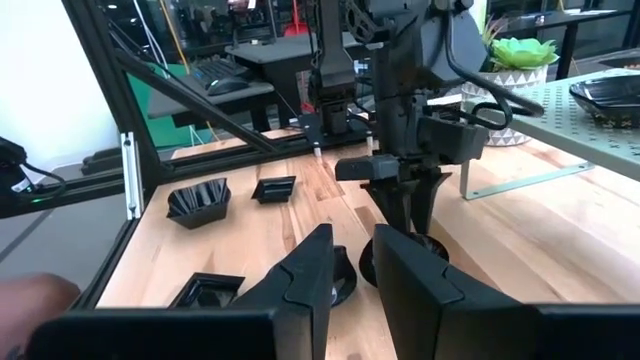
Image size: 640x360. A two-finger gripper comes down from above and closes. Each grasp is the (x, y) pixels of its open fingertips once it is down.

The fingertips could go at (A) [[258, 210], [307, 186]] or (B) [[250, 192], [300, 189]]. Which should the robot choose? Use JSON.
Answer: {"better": "B", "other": "slips"}

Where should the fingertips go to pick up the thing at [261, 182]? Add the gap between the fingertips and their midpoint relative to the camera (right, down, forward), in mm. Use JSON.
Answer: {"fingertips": [[250, 194], [300, 190]], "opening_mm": 83, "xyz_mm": [-79, 20, 519]}

